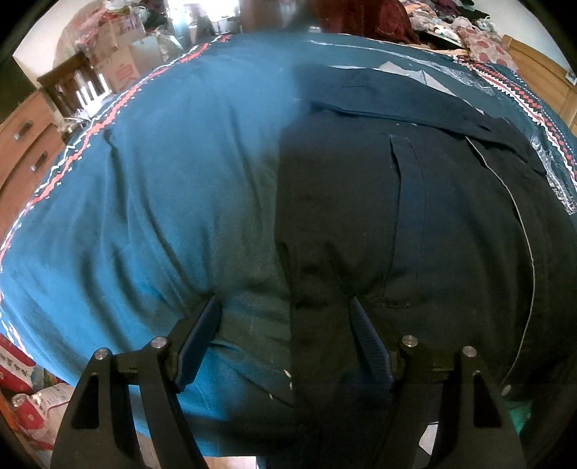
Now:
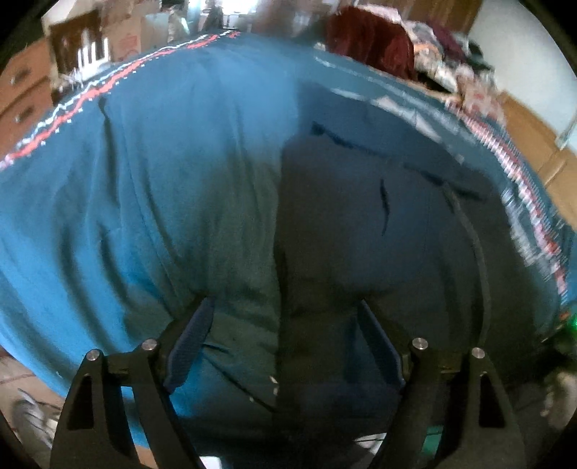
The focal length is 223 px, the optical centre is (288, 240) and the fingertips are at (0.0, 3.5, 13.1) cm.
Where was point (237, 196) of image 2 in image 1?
[235, 195]
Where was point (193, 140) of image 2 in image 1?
[190, 149]
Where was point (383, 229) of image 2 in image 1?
[397, 196]
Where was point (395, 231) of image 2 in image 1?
[413, 196]
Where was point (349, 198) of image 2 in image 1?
[354, 169]
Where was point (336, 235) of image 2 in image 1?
[342, 212]
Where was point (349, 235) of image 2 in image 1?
[358, 210]
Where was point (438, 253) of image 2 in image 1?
[469, 213]
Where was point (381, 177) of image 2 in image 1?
[391, 141]
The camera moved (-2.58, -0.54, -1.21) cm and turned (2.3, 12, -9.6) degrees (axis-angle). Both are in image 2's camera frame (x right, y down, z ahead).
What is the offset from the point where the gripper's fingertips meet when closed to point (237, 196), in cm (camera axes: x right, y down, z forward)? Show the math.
Match in image 1: (235, 195)
Lens distortion: small
Corrected for the turn = (235, 195) rotated by (-2.3, -12, 9.6) degrees = (192, 189)
Disparity in x = 192 - 237 = -45 px
Pixels from centre = 192 - 288 = -96 px
Depth = (focal length · move right - pixels from centre · move ahead) / disparity = (223 · (-2.58) - (-96) · (-1.21)) / (-45) = (-575.34 - 116.16) / (-45) = -691.5 / (-45) = 15.4 cm
Right of the camera = (x - centre x) · depth / focal length = (237 - 288) · 15.4 / 223 = -3.5 cm
Down from the camera = (y - centre y) · depth / focal length = (196 - 240) · 15.4 / 223 = -3.0 cm
From the fingertips = (right, down, depth) - fingertips = (-3.5, -3.0, 15.4) - (0.0, 3.5, 13.1) = (-3.5, -6.5, 2.3) cm
Between the fingers? no
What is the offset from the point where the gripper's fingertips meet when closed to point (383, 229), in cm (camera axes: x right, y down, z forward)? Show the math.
Match in image 1: (397, 196)
Lens distortion: too large to triangulate
Estimated depth ≈ 17.1 cm
Right of the camera ≈ 7.8 cm
Down from the camera ≈ -0.9 cm
From the fingertips = (right, down, depth) - fingertips = (7.8, -0.9, 17.1) - (0.0, 3.5, 13.1) = (7.8, -4.4, 4.0) cm
Between the fingers? no
